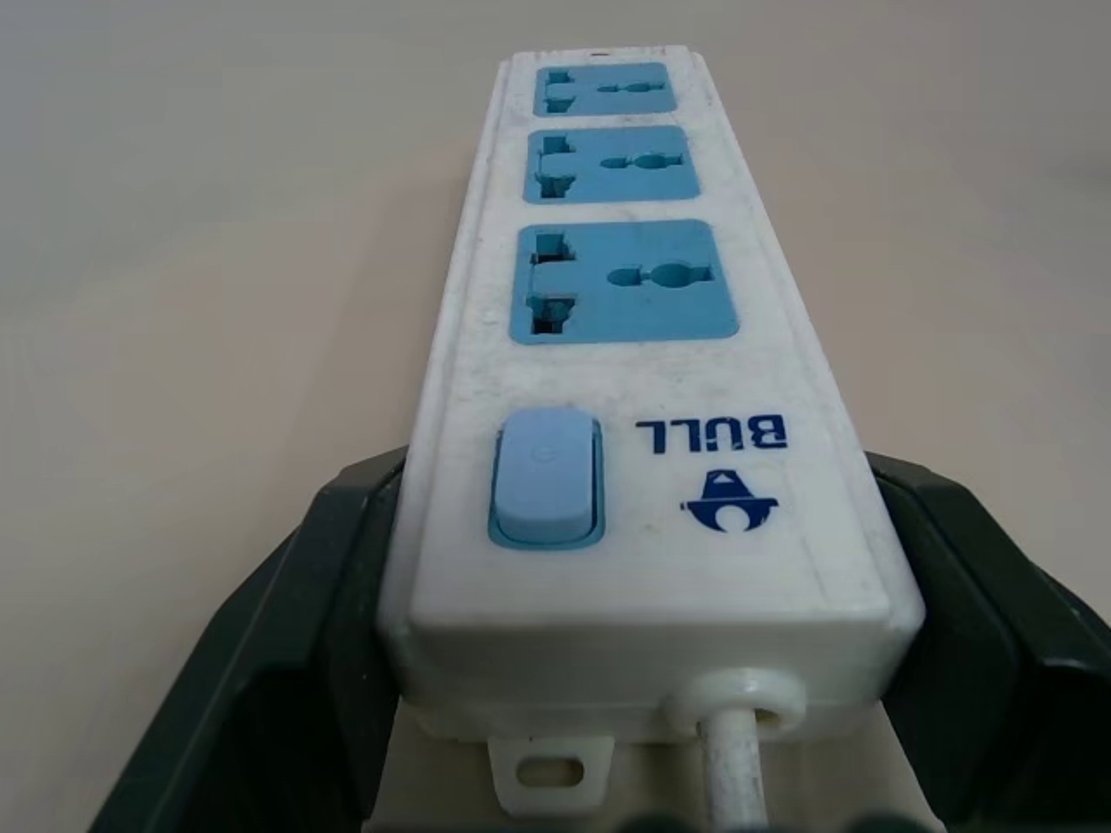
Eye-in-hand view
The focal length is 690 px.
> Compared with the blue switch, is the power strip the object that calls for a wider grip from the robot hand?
yes
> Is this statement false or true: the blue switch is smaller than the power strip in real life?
true
